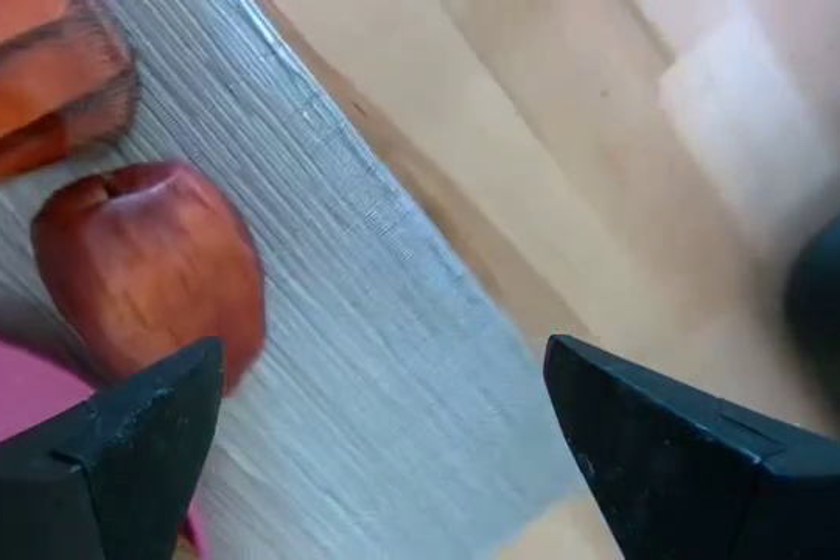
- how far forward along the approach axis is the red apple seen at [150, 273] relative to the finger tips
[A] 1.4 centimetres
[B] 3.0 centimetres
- B
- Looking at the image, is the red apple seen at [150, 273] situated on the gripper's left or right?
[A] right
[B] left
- B
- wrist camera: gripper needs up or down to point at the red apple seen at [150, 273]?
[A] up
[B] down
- A
